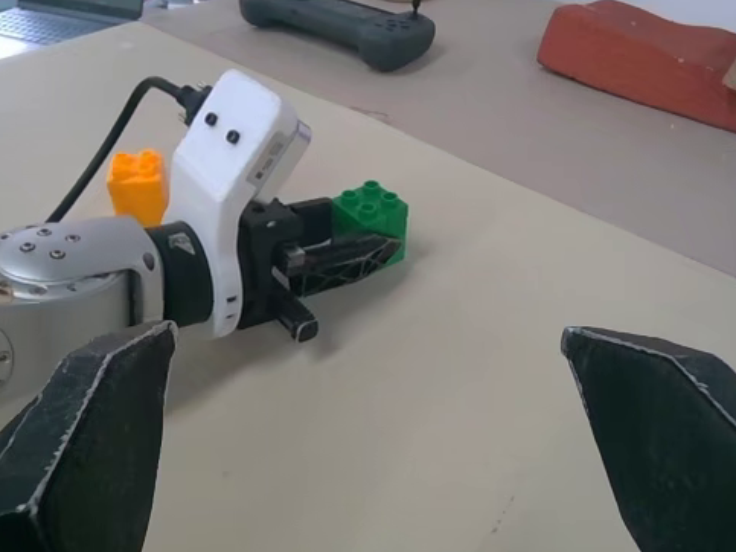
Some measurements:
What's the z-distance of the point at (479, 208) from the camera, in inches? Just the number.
15.4
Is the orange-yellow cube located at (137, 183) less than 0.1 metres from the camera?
No.
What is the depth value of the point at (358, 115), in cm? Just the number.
48.6
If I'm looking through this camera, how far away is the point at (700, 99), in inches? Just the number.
19.8
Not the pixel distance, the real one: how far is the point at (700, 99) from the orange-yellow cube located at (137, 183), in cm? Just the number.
44.3
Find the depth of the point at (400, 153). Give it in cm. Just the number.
44.1
